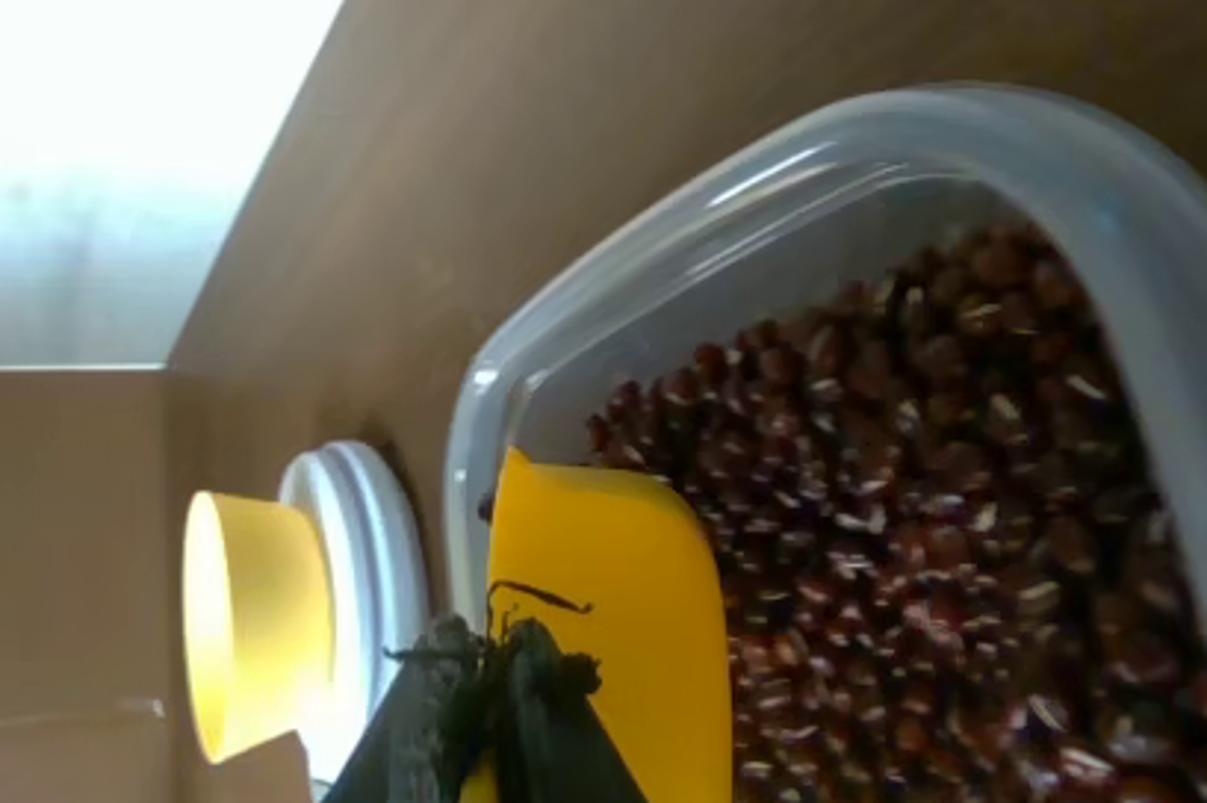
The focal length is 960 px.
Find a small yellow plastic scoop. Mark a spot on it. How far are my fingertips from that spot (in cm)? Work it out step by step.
Where the fingertips would meet: pixel (497, 666), depth ~ 9.5 cm
Small yellow plastic scoop: pixel (597, 541), depth ~ 12.3 cm
Forward = object depth - fingertip depth = 12.3 - 9.5 = 2.8 cm
Right of the fingertips ~ 1.3 cm
Down from the fingertips ~ -0.6 cm
Total distance = sqrt(forward**2 + right**2 + down**2) = sqrt(2.8**2 + 1.3**2 + (-0.6)**2) = 3.1 cm
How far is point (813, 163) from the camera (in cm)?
11.7
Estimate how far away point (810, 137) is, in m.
0.117
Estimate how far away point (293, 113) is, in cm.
66.2
